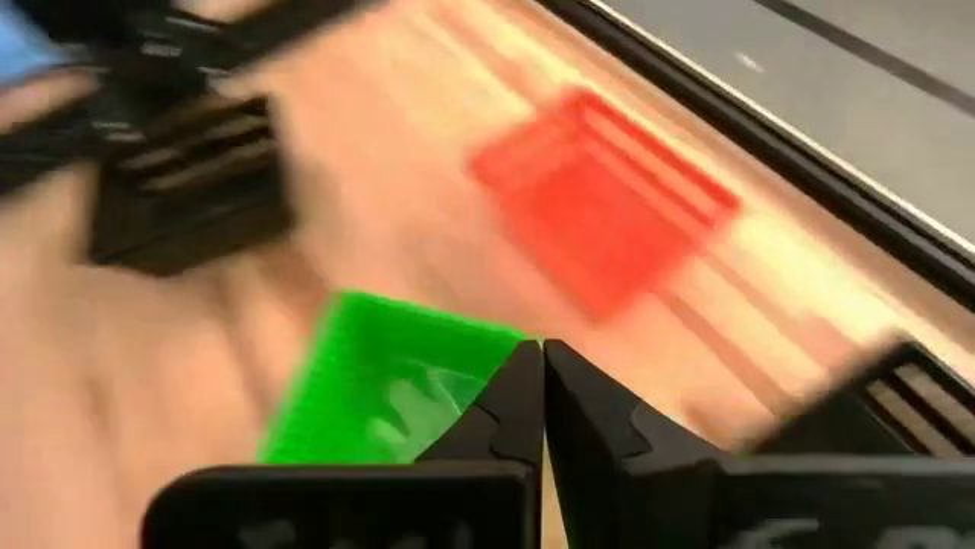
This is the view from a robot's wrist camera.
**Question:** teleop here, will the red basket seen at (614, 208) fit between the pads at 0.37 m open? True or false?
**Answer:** True

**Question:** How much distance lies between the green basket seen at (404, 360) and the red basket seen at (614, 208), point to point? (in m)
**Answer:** 0.192 m

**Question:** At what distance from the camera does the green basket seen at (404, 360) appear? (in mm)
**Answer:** 328 mm

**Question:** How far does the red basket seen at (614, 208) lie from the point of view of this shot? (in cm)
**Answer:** 37.6 cm

